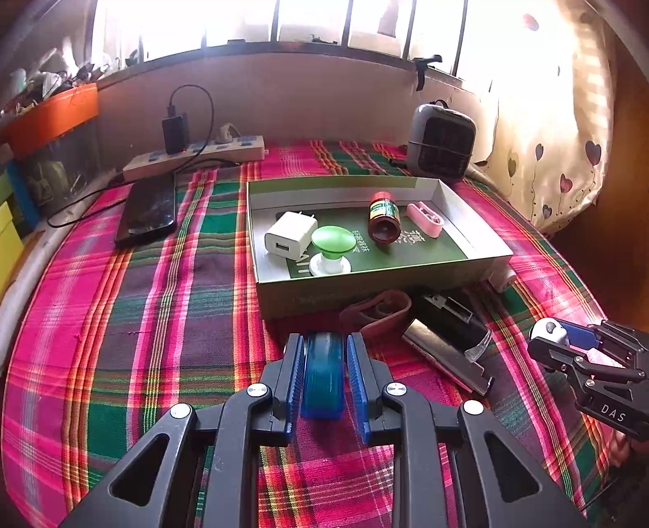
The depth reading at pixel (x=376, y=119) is 48.9 centimeters.
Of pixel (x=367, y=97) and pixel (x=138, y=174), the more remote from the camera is pixel (x=367, y=97).
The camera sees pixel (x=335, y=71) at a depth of 40.6 centimeters.
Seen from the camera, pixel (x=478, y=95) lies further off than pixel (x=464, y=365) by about 32.3 centimeters.
